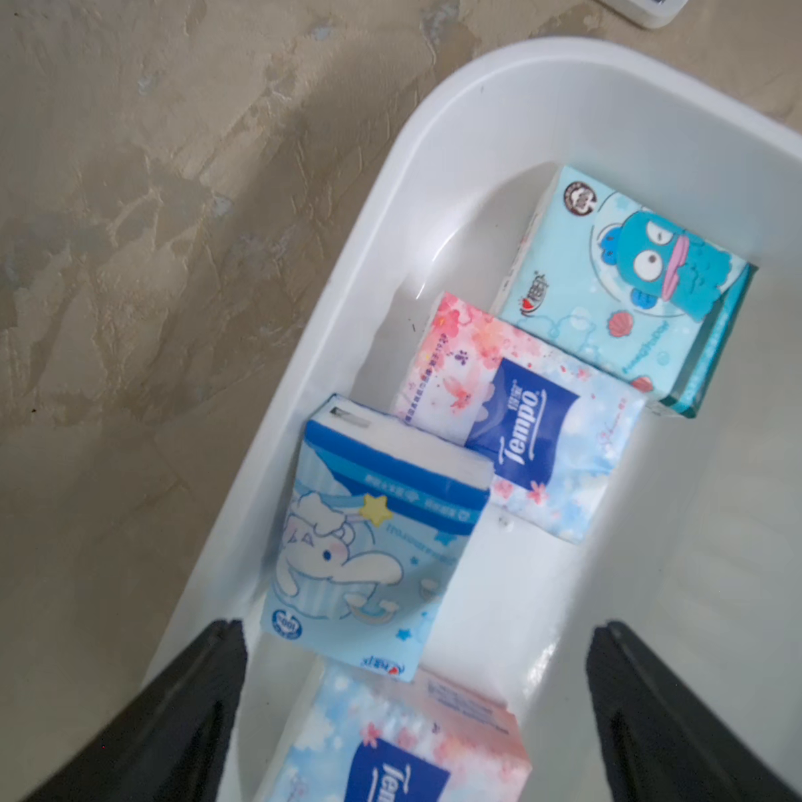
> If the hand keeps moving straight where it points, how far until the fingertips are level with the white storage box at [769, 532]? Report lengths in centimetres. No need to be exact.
5 centimetres
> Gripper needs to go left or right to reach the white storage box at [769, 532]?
right
